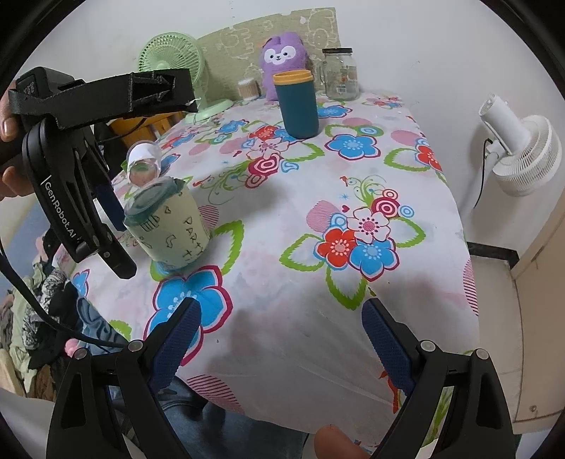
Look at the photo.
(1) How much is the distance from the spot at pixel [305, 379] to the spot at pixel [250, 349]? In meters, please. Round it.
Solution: Around 0.04m, point to point.
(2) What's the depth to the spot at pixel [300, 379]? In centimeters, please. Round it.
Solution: 12cm or so.
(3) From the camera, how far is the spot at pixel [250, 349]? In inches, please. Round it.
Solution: 5in from the camera.
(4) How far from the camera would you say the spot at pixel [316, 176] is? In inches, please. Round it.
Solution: That's 10in.
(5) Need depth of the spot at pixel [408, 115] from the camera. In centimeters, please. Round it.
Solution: Estimated at 34cm.
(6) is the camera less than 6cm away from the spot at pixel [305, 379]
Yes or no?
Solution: no
